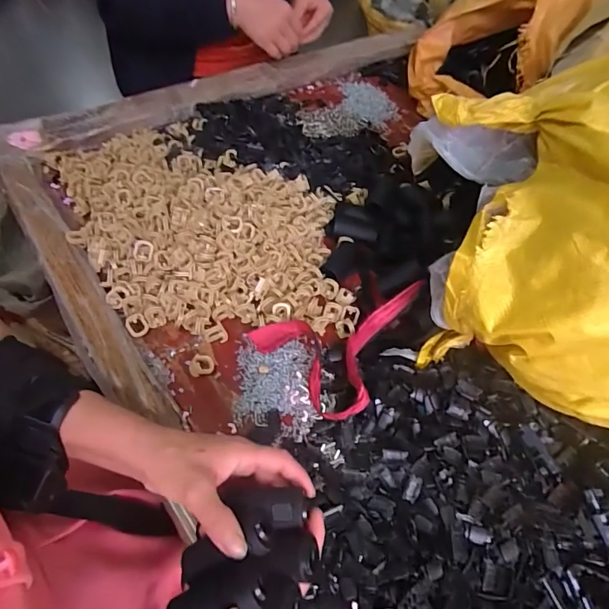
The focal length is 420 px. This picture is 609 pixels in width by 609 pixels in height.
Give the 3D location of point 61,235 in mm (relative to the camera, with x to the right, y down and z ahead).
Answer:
(-312, -89, 542)

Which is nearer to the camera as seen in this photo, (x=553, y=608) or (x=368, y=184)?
(x=553, y=608)

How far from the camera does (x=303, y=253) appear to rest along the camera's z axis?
22.58 inches

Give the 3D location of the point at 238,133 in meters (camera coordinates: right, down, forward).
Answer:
(-0.104, -0.271, 0.672)

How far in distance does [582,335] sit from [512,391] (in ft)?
0.486

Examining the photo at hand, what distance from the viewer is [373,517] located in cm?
39.3

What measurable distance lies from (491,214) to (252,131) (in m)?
0.438

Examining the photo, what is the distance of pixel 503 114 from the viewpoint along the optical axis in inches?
15.71

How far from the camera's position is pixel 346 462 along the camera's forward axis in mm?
429

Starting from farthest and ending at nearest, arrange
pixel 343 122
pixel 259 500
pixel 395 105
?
pixel 395 105, pixel 343 122, pixel 259 500

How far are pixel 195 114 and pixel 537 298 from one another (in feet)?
2.022

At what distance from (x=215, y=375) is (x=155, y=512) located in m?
0.161

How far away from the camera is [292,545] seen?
0.301 meters

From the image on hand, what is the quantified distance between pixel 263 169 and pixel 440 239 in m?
0.276

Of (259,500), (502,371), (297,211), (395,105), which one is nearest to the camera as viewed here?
(259,500)

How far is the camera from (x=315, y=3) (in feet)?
2.720

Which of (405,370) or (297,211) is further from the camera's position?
(297,211)

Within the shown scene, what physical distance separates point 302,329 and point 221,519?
0.251 metres

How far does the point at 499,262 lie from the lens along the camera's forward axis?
368mm

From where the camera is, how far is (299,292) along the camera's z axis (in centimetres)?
53.2

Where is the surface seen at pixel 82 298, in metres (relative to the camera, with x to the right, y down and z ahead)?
(-0.259, -0.007, 0.492)

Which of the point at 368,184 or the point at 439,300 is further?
the point at 368,184

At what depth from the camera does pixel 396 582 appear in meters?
0.363
